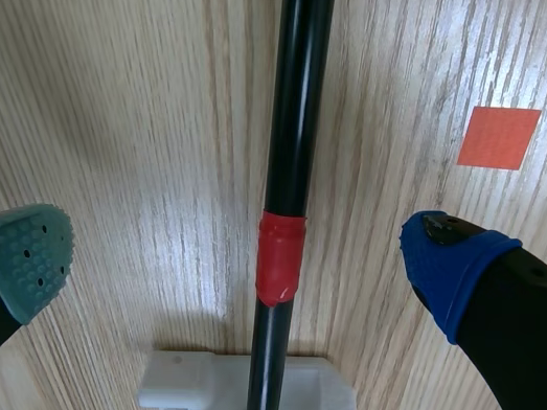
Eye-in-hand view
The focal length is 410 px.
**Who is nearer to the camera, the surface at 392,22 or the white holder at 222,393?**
The surface at 392,22 is nearer the lens.

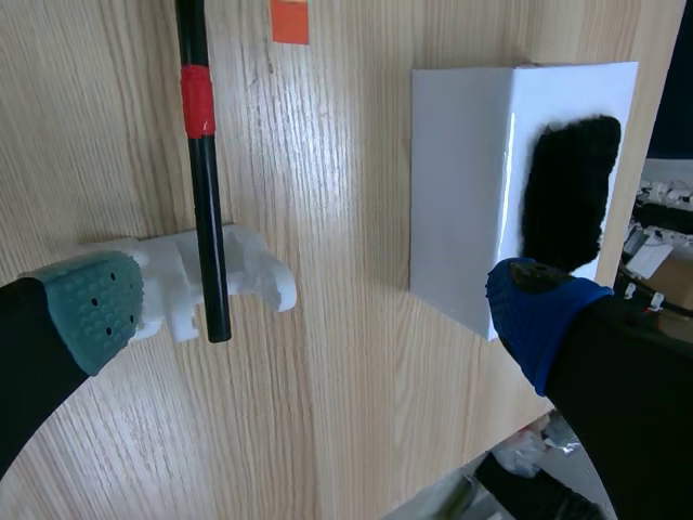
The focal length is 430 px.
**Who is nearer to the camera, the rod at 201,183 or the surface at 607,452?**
The surface at 607,452 is nearer the lens.

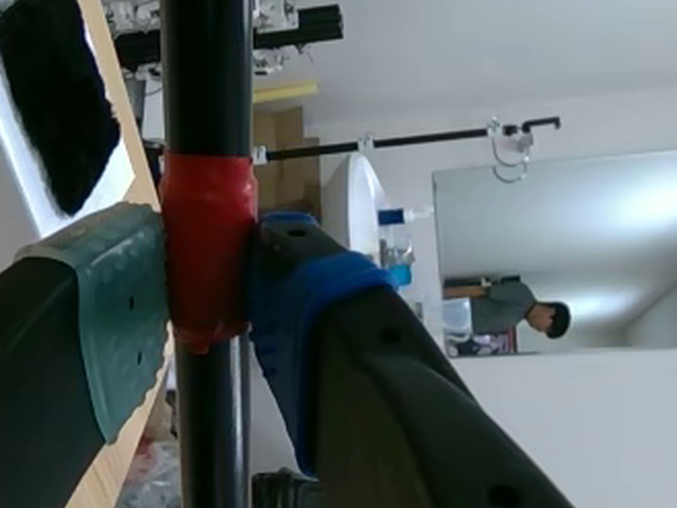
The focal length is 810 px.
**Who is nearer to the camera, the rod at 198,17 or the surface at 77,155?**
The rod at 198,17 is nearer the lens.

